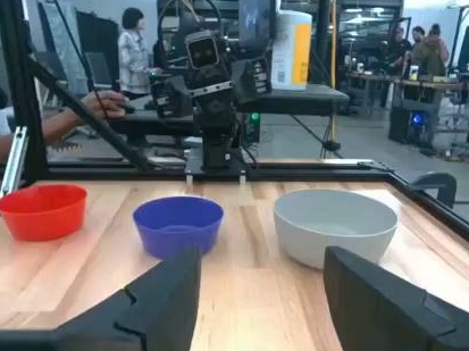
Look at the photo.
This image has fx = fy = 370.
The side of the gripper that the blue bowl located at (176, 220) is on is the left.
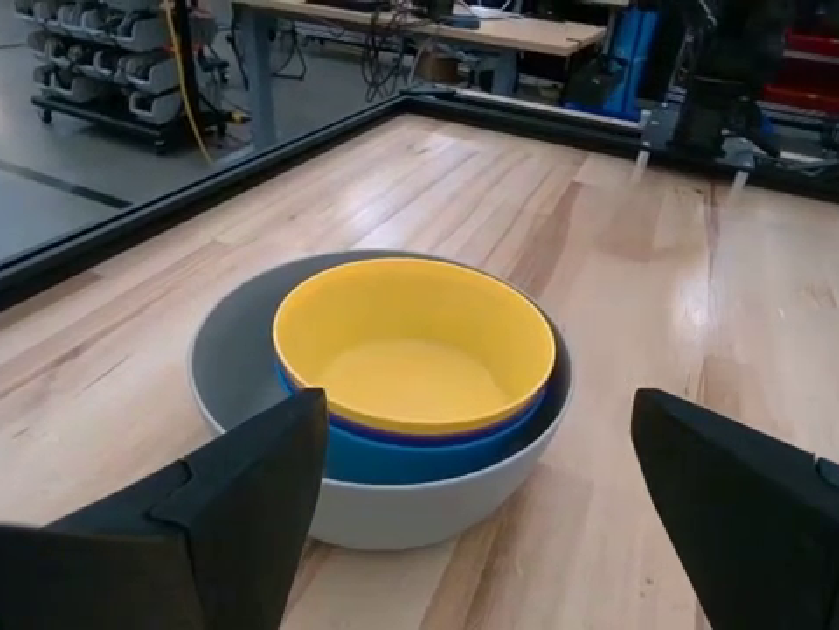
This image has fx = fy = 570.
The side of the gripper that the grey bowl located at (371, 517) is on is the left.
